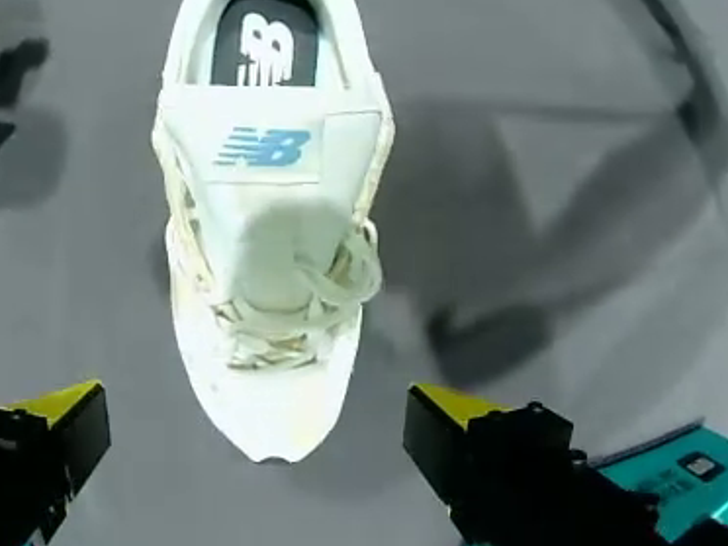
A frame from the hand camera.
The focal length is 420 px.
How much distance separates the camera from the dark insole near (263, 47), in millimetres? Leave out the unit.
197

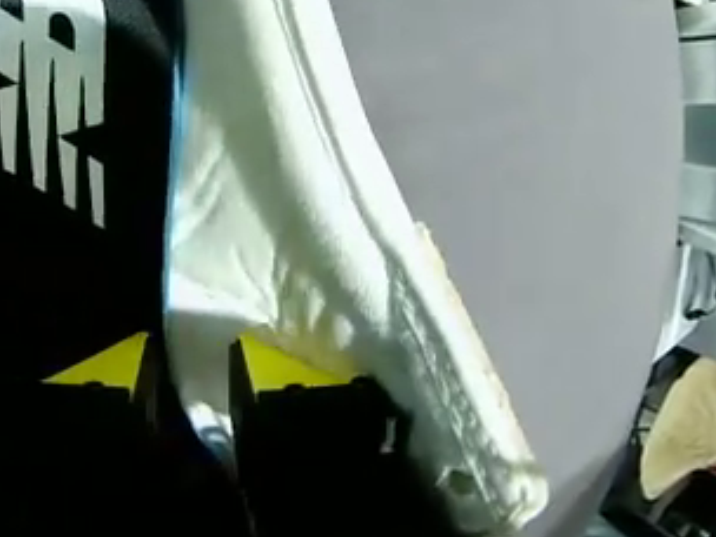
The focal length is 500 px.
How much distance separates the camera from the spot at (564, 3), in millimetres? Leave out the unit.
188

